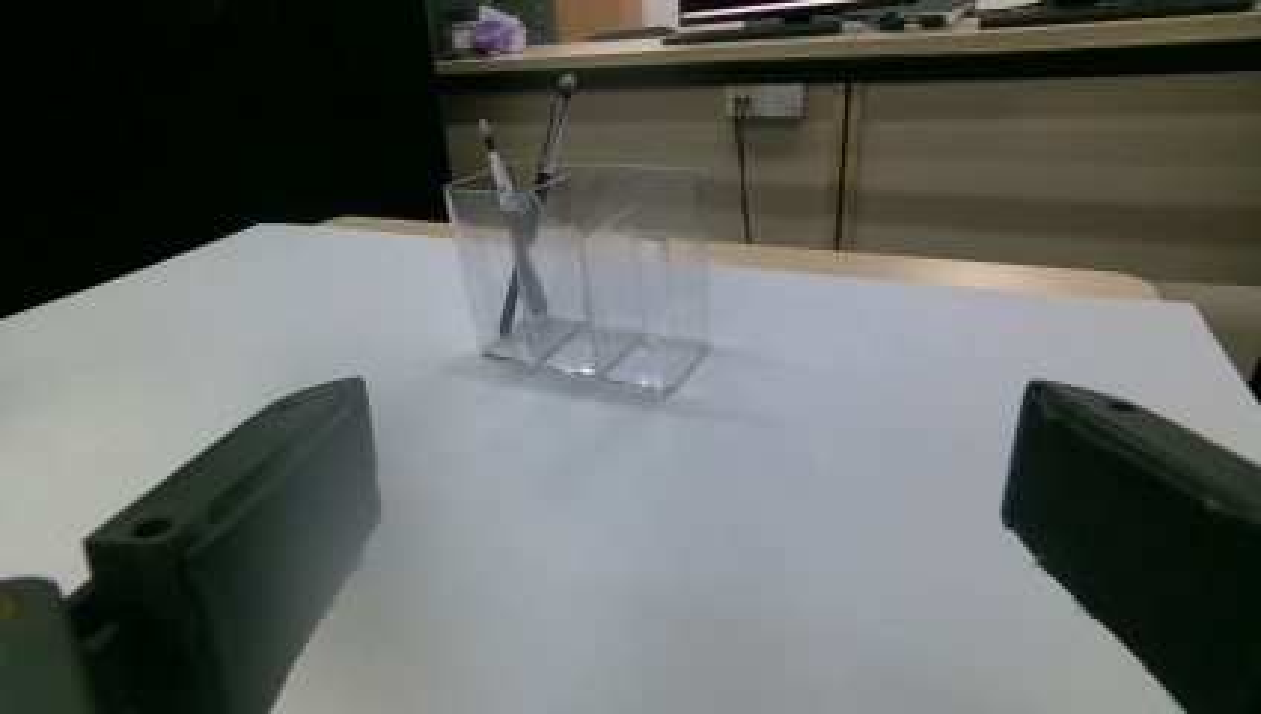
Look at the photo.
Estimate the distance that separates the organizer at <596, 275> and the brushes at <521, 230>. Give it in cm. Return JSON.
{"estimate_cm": 4.5}
